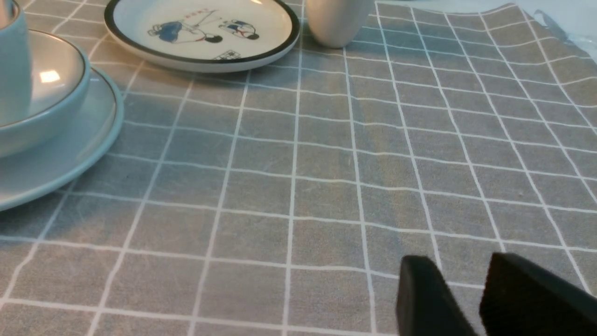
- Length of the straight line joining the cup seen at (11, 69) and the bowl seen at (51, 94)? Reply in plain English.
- The cup seen at (11, 69) and the bowl seen at (51, 94) sit about 5.9 cm from each other.
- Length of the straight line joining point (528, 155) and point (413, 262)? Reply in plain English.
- Point (528, 155) and point (413, 262) sit about 32.2 cm from each other.
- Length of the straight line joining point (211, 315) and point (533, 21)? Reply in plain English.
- Point (211, 315) and point (533, 21) sit about 54.2 cm from each other.
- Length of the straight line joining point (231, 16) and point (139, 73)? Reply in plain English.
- Point (231, 16) and point (139, 73) sit about 14.4 cm from each other.
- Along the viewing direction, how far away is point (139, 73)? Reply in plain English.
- The camera is separated from point (139, 73) by 38.1 cm.
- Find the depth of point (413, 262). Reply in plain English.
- From where the picture was taken, point (413, 262) is about 10.4 cm away.
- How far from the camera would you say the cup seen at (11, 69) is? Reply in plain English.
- The distance from the camera to the cup seen at (11, 69) comes out to 25.2 cm.
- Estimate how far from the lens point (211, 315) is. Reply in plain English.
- Judging by eye, point (211, 315) is 22.9 cm from the camera.
